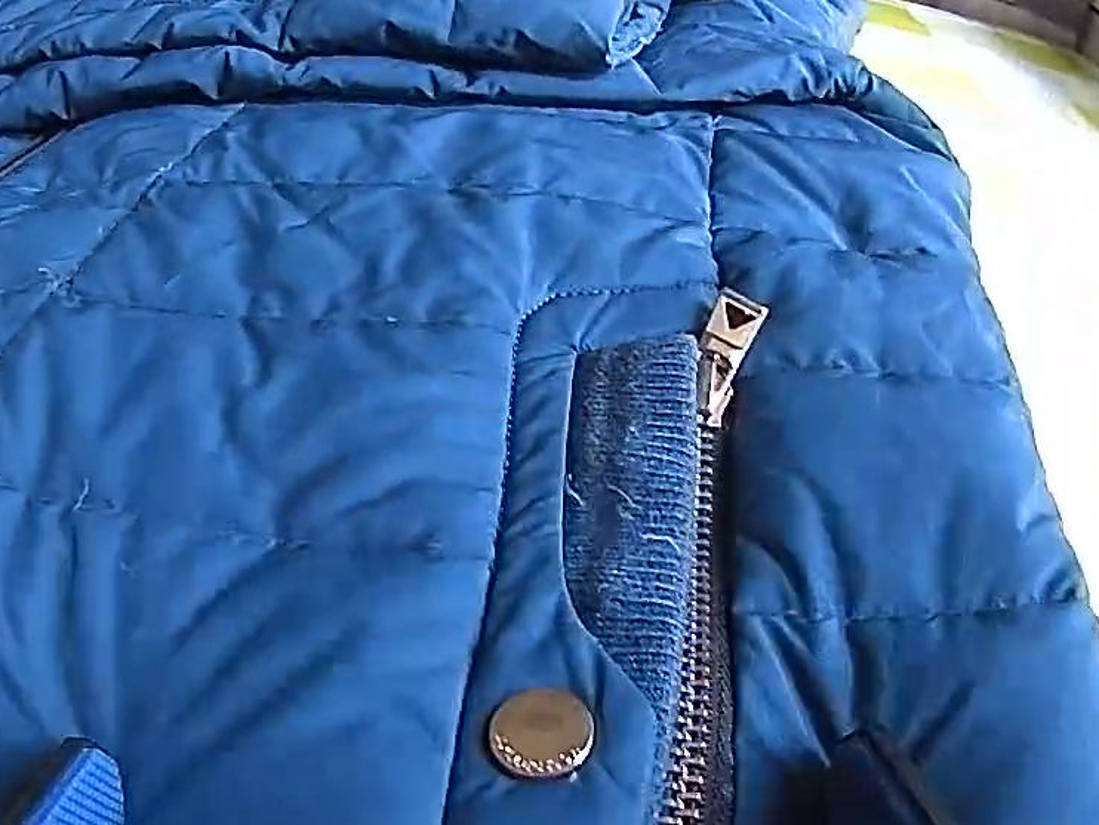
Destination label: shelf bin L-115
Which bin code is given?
The bin code is L-115.
Does the snap at <539, 735> have a width larger than 2.9 cm?
no
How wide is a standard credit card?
A standard credit card is about 85.6 mm wide.
Estimate the distance between the camera and the snap at <539, 735>.
The snap at <539, 735> sits about 11 cm away.
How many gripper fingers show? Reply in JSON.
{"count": 2}
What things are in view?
A blue quilted jacket with a metal zipper, a ribbed knit panel and a round metal snap, lying on a pale surface with yellow-green patches.
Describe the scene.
A blue padded garment fills most of the view, with quilted seams and a zipper running down toward the bottom edge. Beside the zipper are a ribbed knit strip and a round metal fastener. A bright, pale surface with yellow-green patches shows at the upper right.
